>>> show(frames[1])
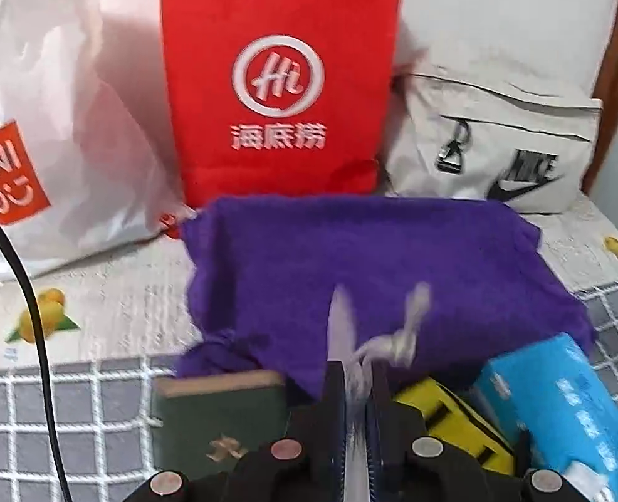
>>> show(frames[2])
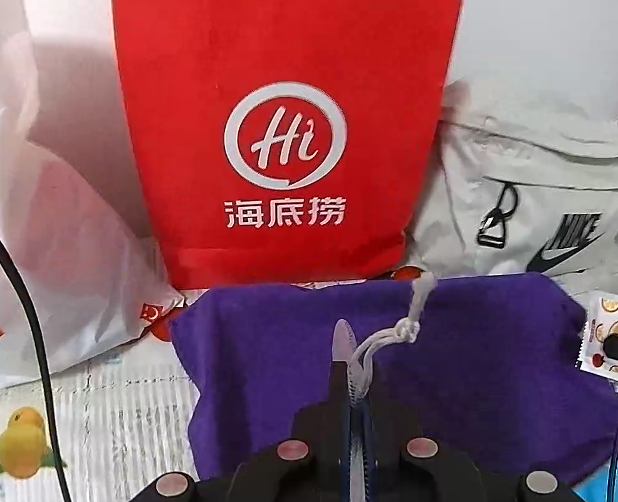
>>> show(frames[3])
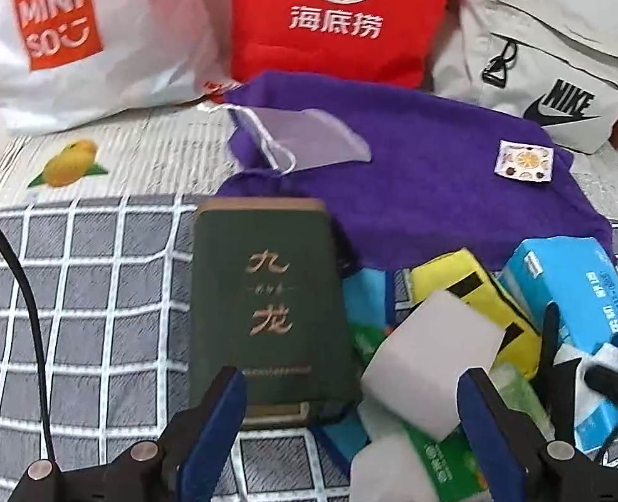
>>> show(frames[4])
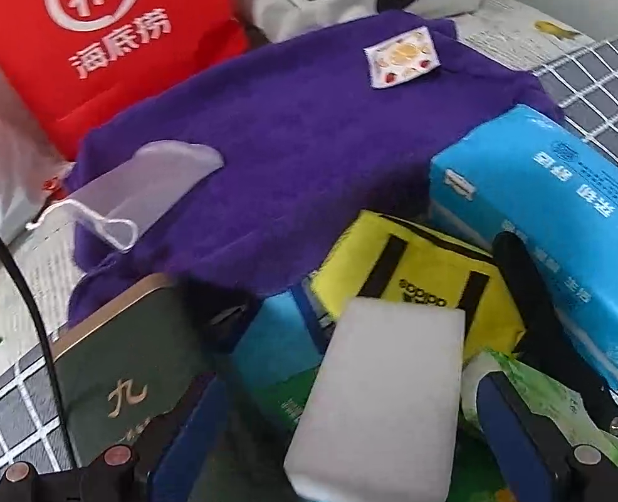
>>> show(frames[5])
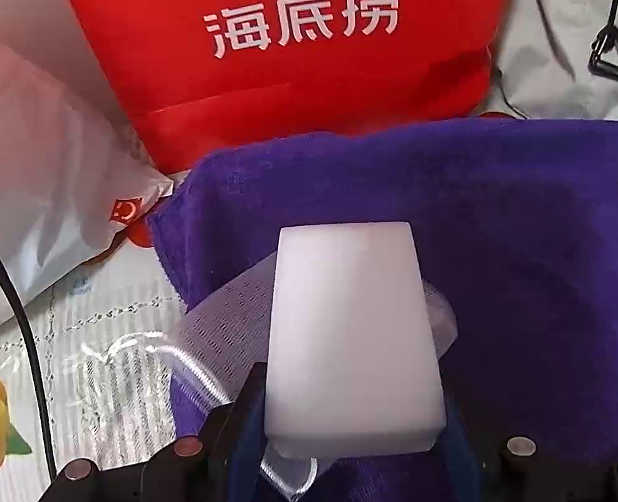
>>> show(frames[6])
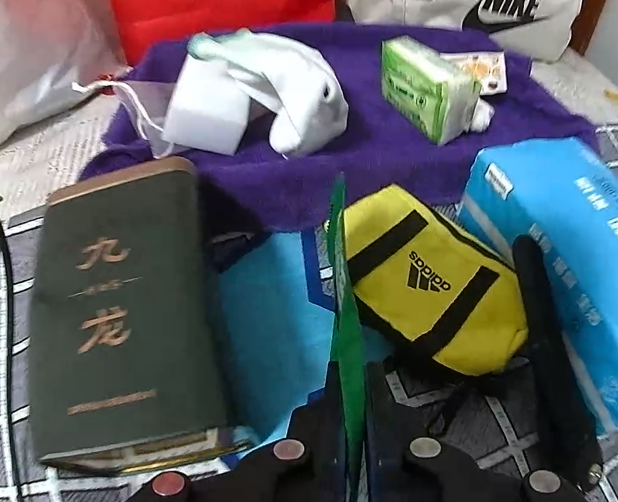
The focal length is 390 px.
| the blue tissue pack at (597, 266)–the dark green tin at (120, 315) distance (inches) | 7.5 |
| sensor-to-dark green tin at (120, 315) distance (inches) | 4.6 |
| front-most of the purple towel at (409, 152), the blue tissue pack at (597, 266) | blue tissue pack |
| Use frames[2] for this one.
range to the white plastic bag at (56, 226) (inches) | 8.5 |
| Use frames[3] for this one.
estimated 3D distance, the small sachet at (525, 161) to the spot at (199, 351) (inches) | 14.8 |
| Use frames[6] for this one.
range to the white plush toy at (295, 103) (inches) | 7.4 |
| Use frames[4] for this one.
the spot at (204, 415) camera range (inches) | 3.7 |
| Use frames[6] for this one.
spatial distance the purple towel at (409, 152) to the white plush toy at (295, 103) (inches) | 2.7 |
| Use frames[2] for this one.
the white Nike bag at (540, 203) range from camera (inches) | 12.8 |
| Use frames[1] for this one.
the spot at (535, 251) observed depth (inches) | 14.2 |
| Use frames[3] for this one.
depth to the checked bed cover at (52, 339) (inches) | 8.3 |
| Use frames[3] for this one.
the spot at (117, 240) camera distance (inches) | 10.0 |
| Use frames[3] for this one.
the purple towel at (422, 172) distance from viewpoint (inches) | 13.7 |
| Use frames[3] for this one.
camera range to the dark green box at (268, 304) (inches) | 7.2 |
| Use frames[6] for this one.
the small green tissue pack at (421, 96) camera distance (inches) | 9.5 |
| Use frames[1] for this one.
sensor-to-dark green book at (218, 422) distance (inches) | 7.7 |
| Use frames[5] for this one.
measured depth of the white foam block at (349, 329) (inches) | 4.4 |
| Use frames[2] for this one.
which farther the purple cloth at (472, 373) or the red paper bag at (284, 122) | purple cloth |
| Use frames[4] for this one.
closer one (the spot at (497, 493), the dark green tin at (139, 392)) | spot at (497, 493) |
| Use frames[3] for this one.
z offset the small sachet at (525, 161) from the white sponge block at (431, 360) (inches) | 8.1 |
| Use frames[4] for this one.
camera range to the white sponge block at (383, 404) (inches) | 4.6 |
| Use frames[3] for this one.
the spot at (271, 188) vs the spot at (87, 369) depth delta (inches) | 2.0 |
